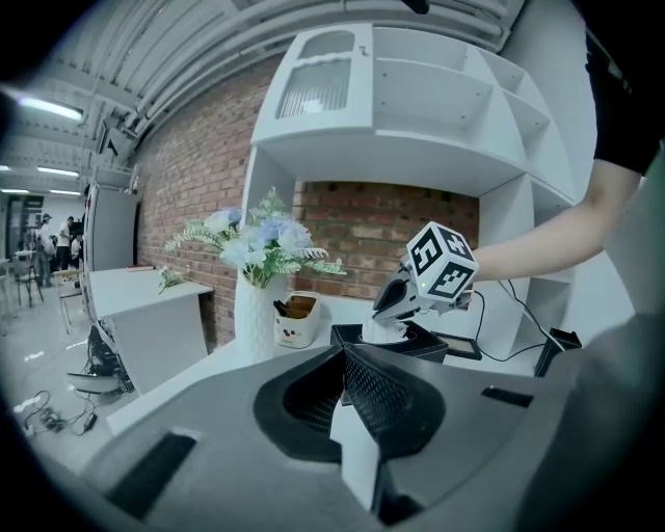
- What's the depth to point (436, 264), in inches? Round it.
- 7 inches
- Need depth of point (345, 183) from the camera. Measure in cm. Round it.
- 57 centimetres
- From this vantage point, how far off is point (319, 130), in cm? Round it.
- 27 centimetres
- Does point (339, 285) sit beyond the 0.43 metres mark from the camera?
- Yes
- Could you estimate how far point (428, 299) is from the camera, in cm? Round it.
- 20 centimetres
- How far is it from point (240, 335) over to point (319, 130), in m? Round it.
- 0.43 metres
